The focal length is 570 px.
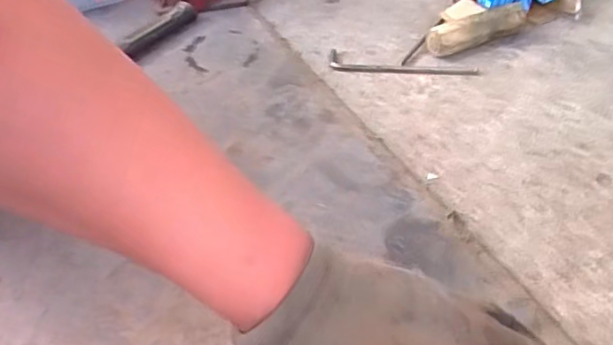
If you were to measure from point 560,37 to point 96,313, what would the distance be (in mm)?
725

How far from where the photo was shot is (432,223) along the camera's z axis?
0.61 m

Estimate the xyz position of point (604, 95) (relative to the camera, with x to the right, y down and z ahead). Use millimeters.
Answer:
(395, -103, 750)

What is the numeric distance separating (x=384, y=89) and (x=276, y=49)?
0.18 m

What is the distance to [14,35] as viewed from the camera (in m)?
0.23

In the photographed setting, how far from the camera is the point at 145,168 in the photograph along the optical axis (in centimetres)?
26.0

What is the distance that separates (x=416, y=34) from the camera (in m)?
0.85

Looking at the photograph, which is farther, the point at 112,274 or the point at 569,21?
the point at 569,21

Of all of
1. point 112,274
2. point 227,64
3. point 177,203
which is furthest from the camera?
point 227,64

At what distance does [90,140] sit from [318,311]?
0.439ft

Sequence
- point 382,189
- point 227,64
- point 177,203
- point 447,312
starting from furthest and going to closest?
point 227,64 → point 382,189 → point 447,312 → point 177,203

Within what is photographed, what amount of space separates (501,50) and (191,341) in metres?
0.59

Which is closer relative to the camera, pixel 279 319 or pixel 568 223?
pixel 279 319

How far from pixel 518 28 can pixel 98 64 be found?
723mm

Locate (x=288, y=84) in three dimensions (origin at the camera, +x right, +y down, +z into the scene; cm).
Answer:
(-2.5, -12.0, 76.7)

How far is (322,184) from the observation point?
65.3 cm

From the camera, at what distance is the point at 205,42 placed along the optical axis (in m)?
0.87

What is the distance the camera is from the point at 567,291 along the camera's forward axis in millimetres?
557

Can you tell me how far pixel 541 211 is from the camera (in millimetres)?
624

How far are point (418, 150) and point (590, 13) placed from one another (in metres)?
0.39

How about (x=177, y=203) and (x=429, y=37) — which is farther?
(x=429, y=37)

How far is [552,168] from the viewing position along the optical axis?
66.6cm

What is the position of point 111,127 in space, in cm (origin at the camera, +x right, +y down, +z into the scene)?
(-8.7, -2.0, 25.3)
